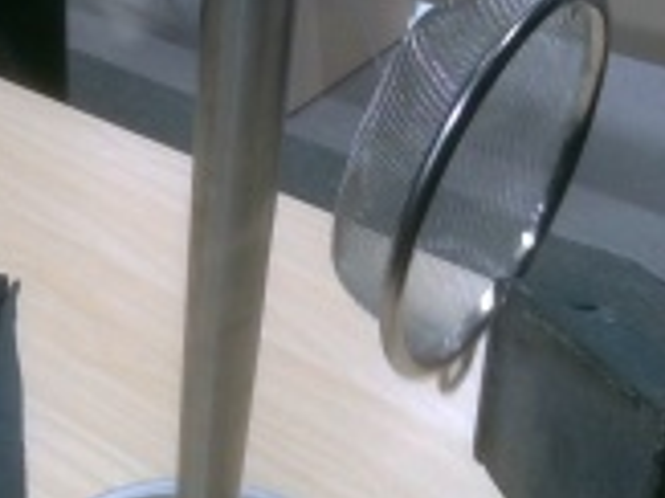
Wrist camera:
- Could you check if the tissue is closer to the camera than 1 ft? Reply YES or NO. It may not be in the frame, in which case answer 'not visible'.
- not visible
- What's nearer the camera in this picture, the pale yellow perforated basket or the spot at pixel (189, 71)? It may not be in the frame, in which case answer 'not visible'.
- not visible
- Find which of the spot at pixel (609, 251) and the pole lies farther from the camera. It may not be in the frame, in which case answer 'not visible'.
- the spot at pixel (609, 251)
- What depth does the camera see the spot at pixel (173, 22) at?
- 7 ft
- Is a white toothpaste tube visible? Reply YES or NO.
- NO
